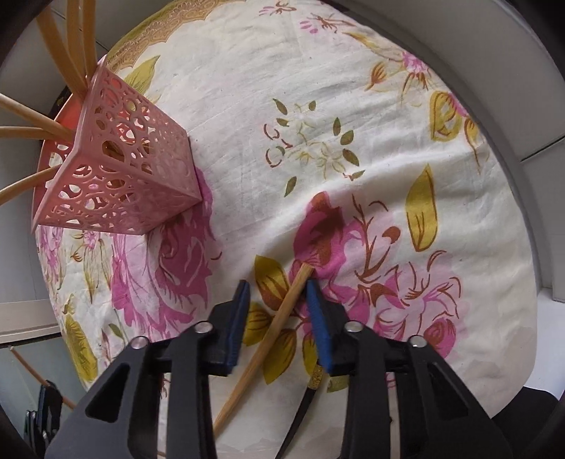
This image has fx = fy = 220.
[request] How far is point (238, 185) from where the picture was taken? Measure in cm. Answer in a sentence.
[reply] The depth at point (238, 185) is 14.1 cm.
[request] What distance separates point (391, 75) from the camera? Measure in cm. Answer in a sentence.
[reply] Point (391, 75) sits 12.0 cm from the camera.
[request] Let me know the depth of point (421, 171). Measure in cm. Answer in a sentence.
[reply] In camera coordinates, point (421, 171) has a depth of 10.9 cm.
[request] Point (303, 287) from point (124, 268), distance? Measure in cm. Answer in a sentence.
[reply] A string stretched from point (303, 287) to point (124, 268) would measure 15.9 cm.
